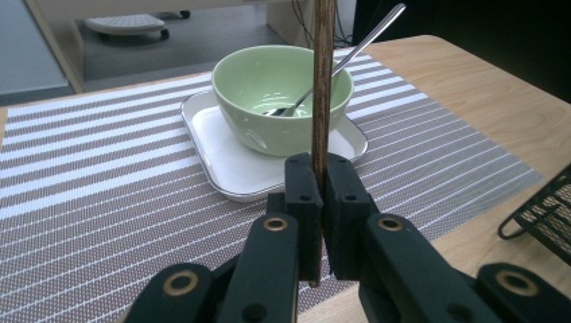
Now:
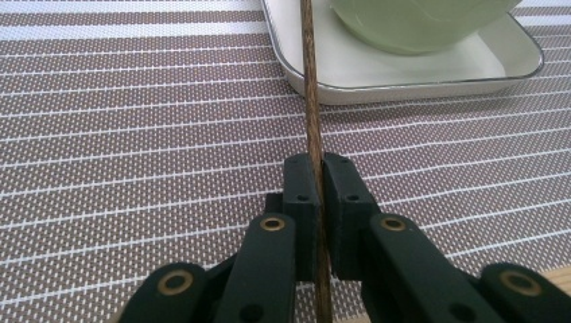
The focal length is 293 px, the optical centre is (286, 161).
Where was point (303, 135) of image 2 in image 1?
[236, 225]
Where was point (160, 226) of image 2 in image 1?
hidden
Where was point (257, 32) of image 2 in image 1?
[192, 165]
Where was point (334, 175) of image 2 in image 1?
on the gripper
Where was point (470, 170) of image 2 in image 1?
hidden
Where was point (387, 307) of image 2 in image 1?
on the gripper
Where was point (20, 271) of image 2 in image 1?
out of view
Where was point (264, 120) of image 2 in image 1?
[206, 224]
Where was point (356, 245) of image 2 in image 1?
on the gripper
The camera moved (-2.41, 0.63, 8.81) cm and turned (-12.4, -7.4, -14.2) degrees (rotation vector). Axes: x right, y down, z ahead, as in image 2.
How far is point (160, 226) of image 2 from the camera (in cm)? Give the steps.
In image 1: hidden, so can't triangulate
Depth by eye ≈ 10.9 cm
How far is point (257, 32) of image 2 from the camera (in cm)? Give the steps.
In image 1: (192, 165)
Lens distortion: small
Without the rotation = (192, 165) rotated by (12.4, 7.4, 14.2) degrees = (240, 84)
Parallax in y = 84 − 32 = 52 px
Pixels from centre = 84 − 161 = -77 px
Depth = (focal length × move down − pixels from centre × move ahead) ÷ parallax = (293 × 0.63 − (-77) × 8.81) ÷ 52 = (184.59 − (-678.37)) ÷ 52 = 862.96 ÷ 52 = 16.6 cm
